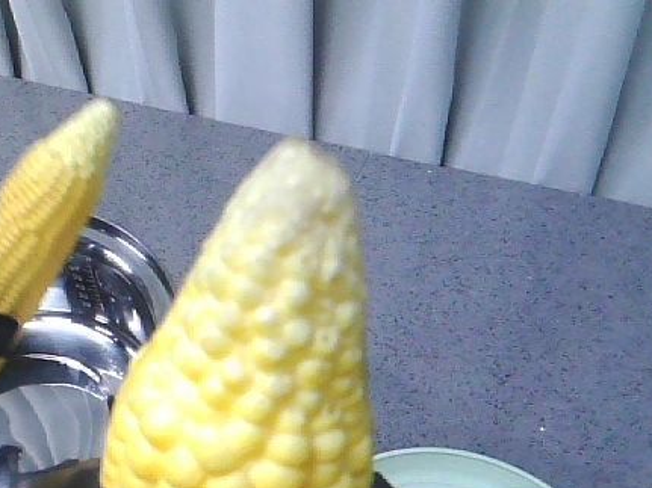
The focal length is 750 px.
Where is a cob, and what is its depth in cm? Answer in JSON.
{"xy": [236, 476], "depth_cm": 9.2}
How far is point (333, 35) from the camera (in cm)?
66.5
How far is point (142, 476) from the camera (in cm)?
9.6
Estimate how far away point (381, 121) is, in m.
0.701
